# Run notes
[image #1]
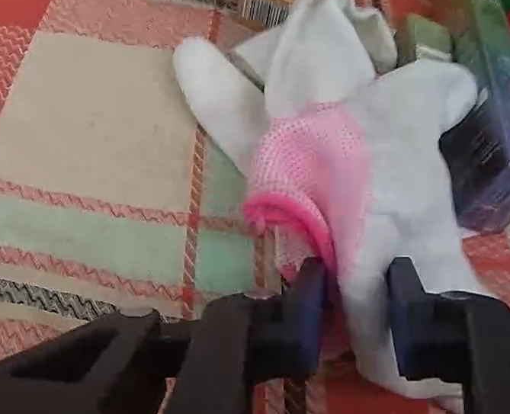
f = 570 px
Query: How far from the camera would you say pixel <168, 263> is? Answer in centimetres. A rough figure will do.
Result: Estimated at 18 centimetres.
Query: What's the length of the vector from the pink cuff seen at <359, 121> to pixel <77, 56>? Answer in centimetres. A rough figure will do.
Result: Approximately 13 centimetres.
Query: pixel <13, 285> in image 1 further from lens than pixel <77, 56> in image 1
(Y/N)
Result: N
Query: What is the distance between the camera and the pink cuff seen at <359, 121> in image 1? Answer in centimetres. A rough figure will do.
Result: Maybe 17 centimetres.
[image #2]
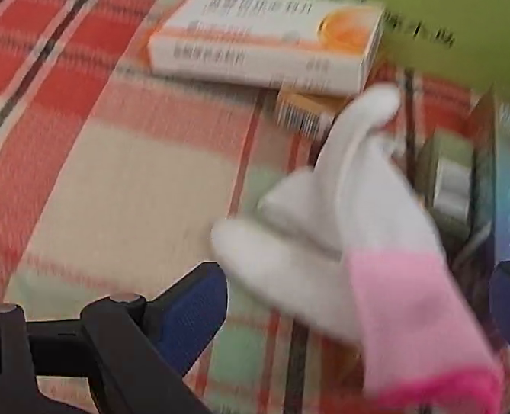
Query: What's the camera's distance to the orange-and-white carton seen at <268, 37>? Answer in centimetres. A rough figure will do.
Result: Looks like 27 centimetres.
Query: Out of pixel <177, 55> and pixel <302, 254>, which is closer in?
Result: Going with pixel <302, 254>.
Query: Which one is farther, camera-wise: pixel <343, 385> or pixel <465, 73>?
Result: Pixel <465, 73> is the more distant one.
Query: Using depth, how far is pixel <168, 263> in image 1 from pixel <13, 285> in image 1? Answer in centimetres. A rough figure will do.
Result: Roughly 5 centimetres.
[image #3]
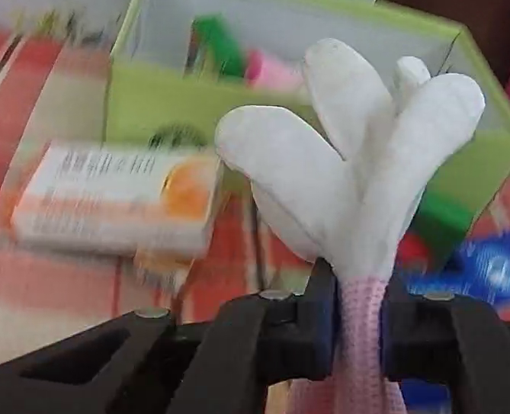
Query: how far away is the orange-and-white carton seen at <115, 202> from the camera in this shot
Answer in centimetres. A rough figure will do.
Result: 30 centimetres from the camera.
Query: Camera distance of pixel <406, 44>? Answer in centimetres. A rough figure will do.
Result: It's about 47 centimetres away.
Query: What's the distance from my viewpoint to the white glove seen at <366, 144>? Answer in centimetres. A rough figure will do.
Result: It's 16 centimetres away.
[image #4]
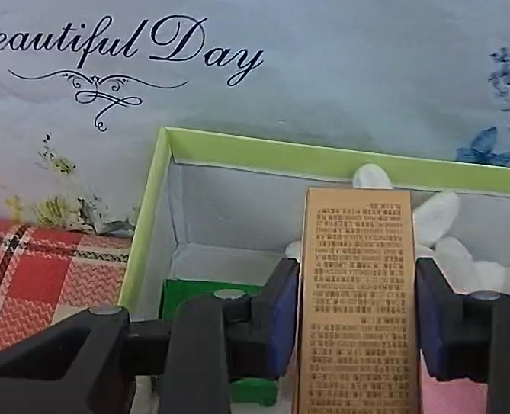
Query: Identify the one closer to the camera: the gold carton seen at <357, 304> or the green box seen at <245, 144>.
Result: That would be the gold carton.
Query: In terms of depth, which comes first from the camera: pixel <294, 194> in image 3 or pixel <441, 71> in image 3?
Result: Pixel <294, 194> in image 3, it seems.
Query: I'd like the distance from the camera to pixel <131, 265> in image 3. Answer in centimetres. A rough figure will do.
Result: Maybe 32 centimetres.
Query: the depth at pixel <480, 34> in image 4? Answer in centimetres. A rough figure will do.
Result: Looks like 25 centimetres.
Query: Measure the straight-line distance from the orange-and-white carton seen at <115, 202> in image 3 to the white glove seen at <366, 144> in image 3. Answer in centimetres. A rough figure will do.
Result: Estimated: 18 centimetres.
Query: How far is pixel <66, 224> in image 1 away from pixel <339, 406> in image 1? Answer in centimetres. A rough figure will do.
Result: About 10 centimetres apart.
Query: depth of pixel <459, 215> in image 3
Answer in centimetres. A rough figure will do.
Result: Looks like 34 centimetres.
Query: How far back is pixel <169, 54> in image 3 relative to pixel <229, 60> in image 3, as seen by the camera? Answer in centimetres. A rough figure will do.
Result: Pixel <169, 54> in image 3 is 9 centimetres farther back.
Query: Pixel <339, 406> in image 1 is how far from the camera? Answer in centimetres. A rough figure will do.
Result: Roughly 17 centimetres.
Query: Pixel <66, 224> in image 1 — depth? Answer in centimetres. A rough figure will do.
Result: 18 centimetres, roughly.
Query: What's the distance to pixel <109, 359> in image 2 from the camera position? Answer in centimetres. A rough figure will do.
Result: 8 centimetres.
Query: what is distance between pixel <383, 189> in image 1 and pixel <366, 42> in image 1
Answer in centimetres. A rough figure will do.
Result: The distance is about 9 centimetres.
